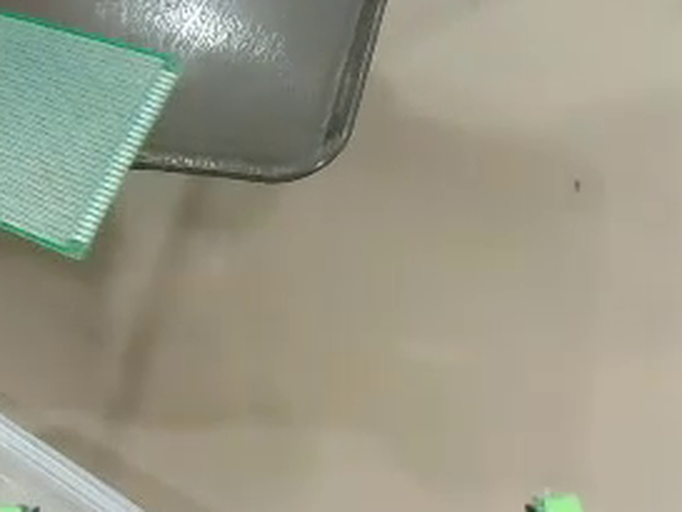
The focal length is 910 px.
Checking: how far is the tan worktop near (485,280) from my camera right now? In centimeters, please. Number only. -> 62.5
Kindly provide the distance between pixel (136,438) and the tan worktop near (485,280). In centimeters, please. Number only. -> 26.4
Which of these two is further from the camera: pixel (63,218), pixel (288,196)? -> pixel (288,196)
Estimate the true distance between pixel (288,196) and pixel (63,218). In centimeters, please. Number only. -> 32.4
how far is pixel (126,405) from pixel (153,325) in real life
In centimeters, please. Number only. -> 6.2
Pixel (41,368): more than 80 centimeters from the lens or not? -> no
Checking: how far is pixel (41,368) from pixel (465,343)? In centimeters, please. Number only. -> 30.0
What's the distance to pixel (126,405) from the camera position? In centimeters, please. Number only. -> 60.2
